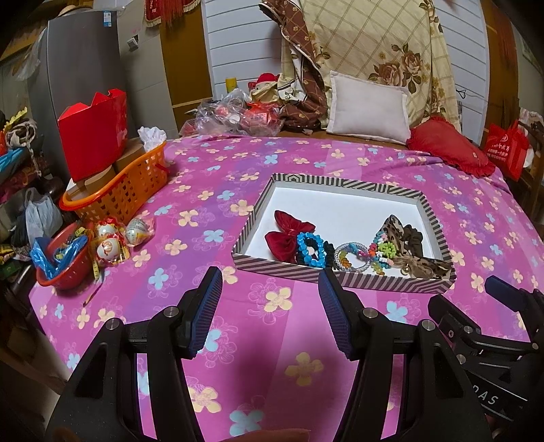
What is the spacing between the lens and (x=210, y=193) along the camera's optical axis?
0.47 metres

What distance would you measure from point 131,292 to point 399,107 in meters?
1.20

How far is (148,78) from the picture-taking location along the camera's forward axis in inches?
41.67

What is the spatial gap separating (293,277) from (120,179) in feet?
1.31

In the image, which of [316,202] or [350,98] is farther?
[350,98]

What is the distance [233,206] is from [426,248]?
1.223 ft

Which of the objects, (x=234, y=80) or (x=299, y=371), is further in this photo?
(x=234, y=80)

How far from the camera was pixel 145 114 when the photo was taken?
1.25 metres

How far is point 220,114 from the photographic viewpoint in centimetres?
88.4

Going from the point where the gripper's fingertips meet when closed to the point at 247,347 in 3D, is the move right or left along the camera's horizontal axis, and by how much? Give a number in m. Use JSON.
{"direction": "left", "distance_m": 0.025}

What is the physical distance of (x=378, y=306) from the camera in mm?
232

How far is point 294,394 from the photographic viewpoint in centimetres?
16.5

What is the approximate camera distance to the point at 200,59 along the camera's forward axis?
93.9 centimetres

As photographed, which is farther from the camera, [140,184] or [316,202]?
[140,184]

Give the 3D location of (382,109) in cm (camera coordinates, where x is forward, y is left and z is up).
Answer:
(76.4, -52.2, 51.9)

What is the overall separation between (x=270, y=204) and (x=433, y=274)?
31.9 cm

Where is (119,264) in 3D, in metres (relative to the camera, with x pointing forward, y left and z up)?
(0.322, 0.288, -0.079)

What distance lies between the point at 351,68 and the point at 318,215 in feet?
3.06

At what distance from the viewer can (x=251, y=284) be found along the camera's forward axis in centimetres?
28.2

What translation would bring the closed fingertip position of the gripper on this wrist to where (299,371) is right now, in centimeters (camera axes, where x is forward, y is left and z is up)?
(5.5, -3.3, -12.8)

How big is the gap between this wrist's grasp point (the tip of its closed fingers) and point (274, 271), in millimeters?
151

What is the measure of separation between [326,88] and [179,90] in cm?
93.5

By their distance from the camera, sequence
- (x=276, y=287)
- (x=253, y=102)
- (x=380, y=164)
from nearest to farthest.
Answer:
(x=276, y=287)
(x=380, y=164)
(x=253, y=102)

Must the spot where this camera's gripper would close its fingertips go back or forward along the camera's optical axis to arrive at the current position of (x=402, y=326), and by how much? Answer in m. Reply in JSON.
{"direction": "back", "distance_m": 0.062}

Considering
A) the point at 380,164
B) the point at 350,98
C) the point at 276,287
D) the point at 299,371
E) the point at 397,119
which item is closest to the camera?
the point at 299,371

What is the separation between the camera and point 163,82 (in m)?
1.07

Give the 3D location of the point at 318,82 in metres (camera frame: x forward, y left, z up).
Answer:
(0.824, -0.234, 0.671)
